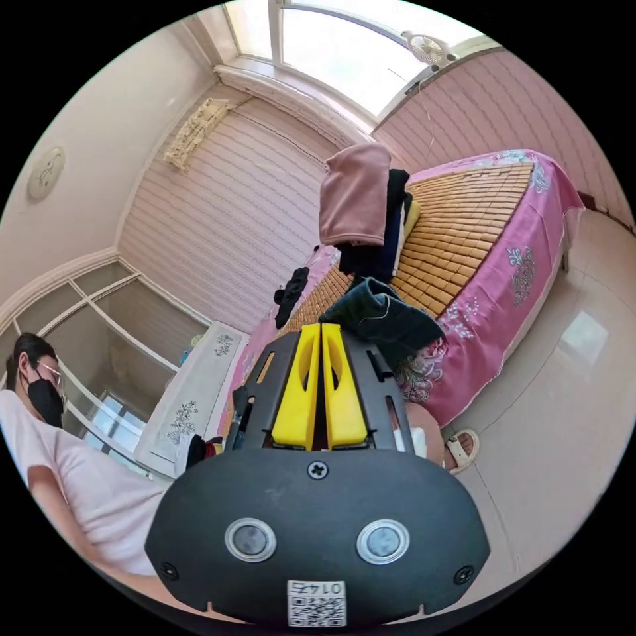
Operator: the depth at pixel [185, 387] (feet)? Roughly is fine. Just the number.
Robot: 4
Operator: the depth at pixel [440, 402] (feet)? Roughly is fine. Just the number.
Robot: 1
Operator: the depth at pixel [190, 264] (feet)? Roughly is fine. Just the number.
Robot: 6
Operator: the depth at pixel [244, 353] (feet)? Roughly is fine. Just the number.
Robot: 7
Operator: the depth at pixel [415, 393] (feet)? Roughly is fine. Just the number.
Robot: 1
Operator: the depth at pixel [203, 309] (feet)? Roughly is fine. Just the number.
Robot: 7
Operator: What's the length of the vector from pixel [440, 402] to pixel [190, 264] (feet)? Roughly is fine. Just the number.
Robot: 8
